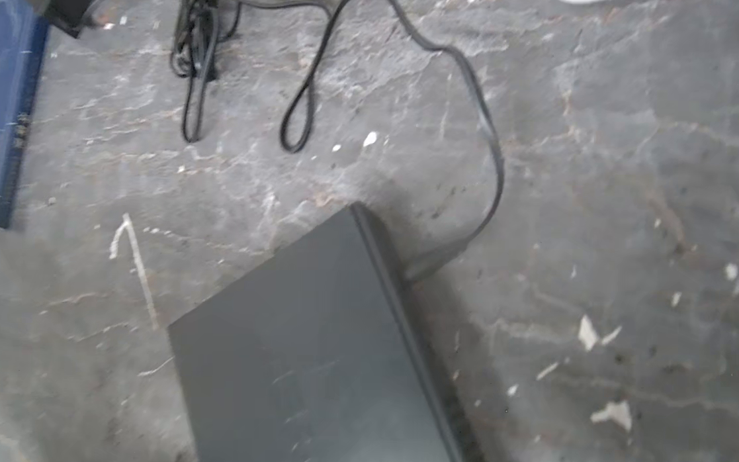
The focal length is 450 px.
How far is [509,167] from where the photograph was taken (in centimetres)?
17.0

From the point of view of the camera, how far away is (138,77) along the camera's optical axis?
0.277 metres

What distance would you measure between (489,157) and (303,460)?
0.126 meters

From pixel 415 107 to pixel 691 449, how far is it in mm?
147

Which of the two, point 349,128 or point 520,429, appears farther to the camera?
point 349,128

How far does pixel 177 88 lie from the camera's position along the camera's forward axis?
0.260 m

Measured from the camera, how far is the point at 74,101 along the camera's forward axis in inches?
11.86

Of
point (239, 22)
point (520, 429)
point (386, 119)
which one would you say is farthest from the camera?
point (239, 22)

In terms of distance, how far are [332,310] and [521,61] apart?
0.113 m

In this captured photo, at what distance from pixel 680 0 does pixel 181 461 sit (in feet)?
0.863

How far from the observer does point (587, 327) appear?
5.77 inches

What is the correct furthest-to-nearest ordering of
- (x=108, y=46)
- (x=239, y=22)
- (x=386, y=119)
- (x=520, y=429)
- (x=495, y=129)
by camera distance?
1. (x=108, y=46)
2. (x=239, y=22)
3. (x=386, y=119)
4. (x=495, y=129)
5. (x=520, y=429)

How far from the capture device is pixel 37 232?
0.949 ft

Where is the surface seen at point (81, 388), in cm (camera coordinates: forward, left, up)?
(24.1, 16.5, -8.5)

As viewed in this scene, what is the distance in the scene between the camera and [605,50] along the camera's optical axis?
0.545 feet

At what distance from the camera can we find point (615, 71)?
0.163m

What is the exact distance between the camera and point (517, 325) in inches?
6.14

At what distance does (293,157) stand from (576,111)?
0.119 metres

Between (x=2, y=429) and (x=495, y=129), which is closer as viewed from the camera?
(x=495, y=129)

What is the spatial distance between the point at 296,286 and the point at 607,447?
11.7 centimetres

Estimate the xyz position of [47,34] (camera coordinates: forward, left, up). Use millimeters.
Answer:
(332, 234, 131)

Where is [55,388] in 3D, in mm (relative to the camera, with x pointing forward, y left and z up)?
(250, 187, -88)

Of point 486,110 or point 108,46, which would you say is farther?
point 108,46
